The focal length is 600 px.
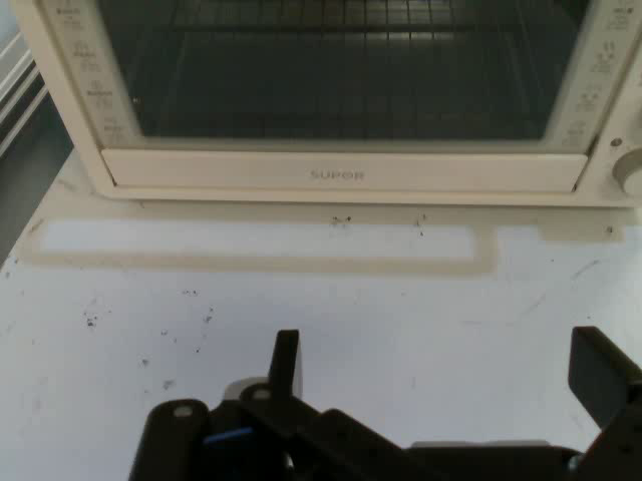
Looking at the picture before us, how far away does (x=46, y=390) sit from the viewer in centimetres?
43.0

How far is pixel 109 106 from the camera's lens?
45.8cm

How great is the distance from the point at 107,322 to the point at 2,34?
45.6 cm

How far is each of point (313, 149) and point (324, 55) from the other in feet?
0.246

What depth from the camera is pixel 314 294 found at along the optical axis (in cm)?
47.2

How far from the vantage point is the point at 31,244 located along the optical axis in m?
0.531

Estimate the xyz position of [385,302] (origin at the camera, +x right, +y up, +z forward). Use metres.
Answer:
(0.049, -0.048, 0.464)

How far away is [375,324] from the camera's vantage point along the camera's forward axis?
45.1 centimetres

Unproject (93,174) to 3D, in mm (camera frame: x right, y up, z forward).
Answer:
(-190, 54, 510)

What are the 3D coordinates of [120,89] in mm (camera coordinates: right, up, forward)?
(-147, 110, 448)

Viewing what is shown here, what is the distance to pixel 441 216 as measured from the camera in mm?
519

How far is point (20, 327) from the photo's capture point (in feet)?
1.536

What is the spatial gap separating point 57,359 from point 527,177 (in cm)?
38.1

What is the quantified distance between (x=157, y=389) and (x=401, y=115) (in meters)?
0.267

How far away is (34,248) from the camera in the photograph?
1.722ft

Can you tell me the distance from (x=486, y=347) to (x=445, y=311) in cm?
4.0

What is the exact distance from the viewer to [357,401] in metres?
0.411

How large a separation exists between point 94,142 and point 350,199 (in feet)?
0.686
